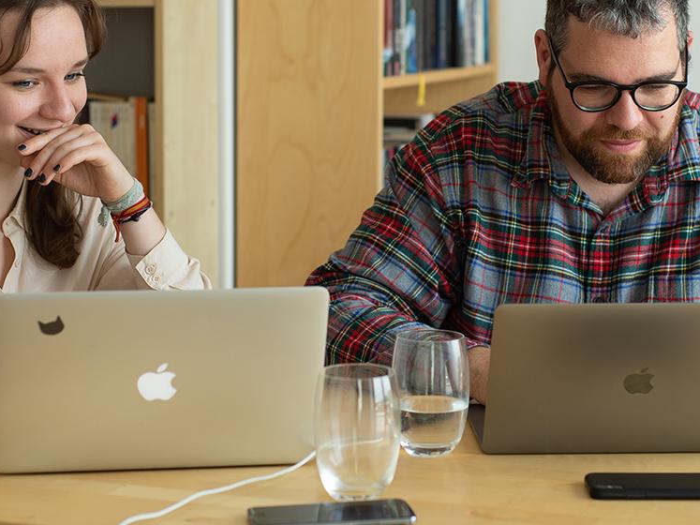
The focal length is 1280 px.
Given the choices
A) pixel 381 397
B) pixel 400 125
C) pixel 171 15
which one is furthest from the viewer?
pixel 400 125

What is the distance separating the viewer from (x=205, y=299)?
45.7 inches

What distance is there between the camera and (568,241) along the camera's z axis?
1845 millimetres

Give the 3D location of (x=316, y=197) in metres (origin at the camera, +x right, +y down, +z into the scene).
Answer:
(-0.07, -0.14, 2.75)

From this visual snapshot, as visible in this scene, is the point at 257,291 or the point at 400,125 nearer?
the point at 257,291

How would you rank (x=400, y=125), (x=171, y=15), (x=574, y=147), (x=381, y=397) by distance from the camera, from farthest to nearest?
(x=400, y=125), (x=171, y=15), (x=574, y=147), (x=381, y=397)

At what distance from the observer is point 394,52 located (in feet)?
9.42

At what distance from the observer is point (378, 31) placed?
2.63 m

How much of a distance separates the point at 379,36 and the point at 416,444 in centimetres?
151

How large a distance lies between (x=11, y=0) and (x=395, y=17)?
1345mm

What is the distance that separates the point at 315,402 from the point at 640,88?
0.81 m

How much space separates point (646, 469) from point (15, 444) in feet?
1.97

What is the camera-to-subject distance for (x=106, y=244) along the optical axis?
183 cm

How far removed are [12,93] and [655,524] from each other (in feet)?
3.23

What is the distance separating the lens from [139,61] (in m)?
2.62

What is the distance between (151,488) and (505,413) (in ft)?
1.15

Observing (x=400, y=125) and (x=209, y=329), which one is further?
(x=400, y=125)

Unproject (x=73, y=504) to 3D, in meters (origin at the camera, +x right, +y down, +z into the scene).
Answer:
(-0.24, 0.21, 1.12)

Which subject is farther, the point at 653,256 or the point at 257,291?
the point at 653,256

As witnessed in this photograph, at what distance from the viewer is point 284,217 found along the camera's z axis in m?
2.75

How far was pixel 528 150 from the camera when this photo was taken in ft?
6.19

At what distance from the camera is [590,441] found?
1274 millimetres

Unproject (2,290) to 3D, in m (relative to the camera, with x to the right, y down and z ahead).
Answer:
(-0.45, 0.04, 1.67)
